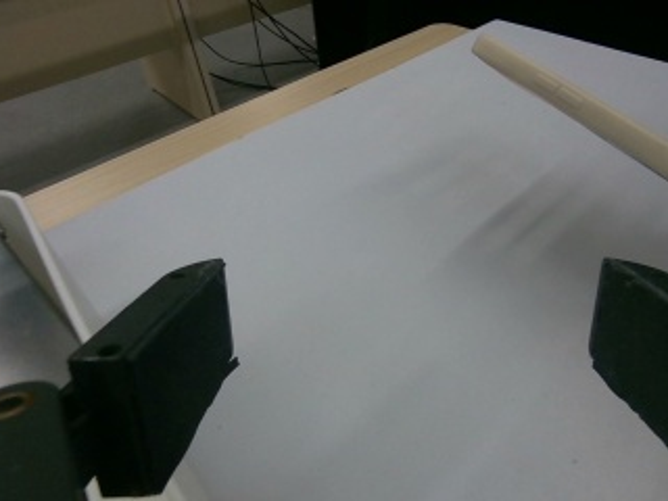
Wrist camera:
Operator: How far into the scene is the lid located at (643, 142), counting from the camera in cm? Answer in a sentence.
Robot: The camera sees the lid located at (643, 142) at a depth of 18.1cm.
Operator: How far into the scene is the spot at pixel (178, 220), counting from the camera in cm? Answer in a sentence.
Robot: The camera sees the spot at pixel (178, 220) at a depth of 35.1cm.
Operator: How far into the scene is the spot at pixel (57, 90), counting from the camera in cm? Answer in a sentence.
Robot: The camera sees the spot at pixel (57, 90) at a depth of 221.8cm.
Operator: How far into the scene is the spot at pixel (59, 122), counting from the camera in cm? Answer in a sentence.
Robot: The camera sees the spot at pixel (59, 122) at a depth of 199.3cm.
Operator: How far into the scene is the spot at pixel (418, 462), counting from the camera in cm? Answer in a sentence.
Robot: The camera sees the spot at pixel (418, 462) at a depth of 20.6cm.
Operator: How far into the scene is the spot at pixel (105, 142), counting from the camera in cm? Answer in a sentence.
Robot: The camera sees the spot at pixel (105, 142) at a depth of 183.2cm.
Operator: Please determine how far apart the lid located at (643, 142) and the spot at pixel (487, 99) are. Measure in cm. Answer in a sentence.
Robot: Taking depth into account, the lid located at (643, 142) and the spot at pixel (487, 99) are 27.6cm apart.
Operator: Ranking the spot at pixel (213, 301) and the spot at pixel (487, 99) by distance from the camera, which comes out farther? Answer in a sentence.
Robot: Between the spot at pixel (213, 301) and the spot at pixel (487, 99), the greater distance from the camera belongs to the spot at pixel (487, 99).
